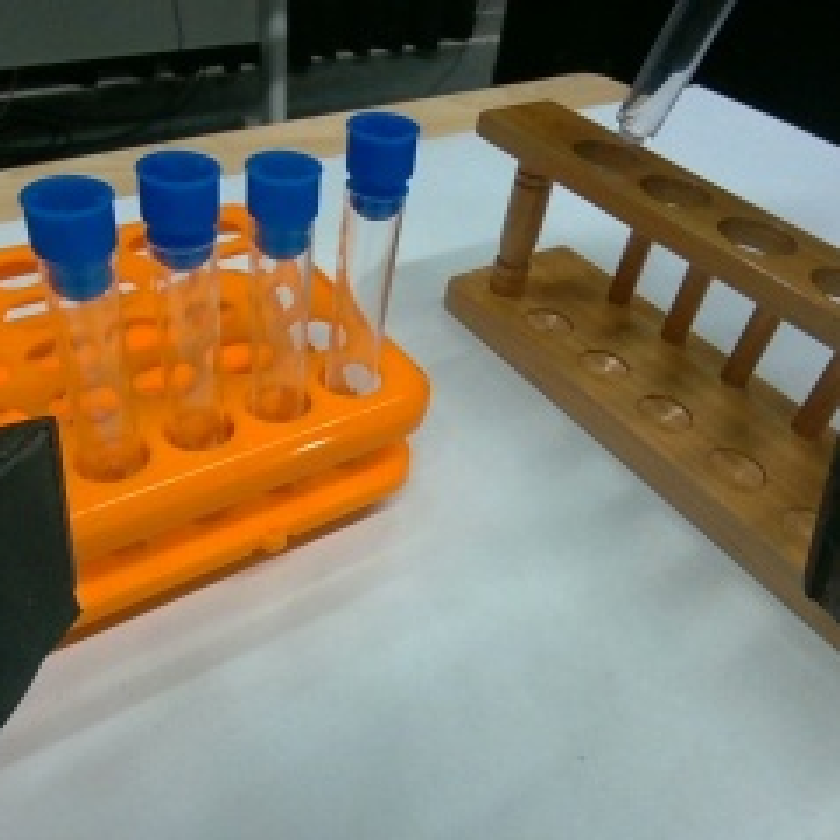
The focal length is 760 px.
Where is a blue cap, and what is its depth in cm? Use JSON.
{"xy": [281, 169], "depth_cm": 15.9}
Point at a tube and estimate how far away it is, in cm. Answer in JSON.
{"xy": [64, 201], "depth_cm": 14.0}
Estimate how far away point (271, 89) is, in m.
1.760
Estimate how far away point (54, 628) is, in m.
0.081
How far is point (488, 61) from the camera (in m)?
2.525
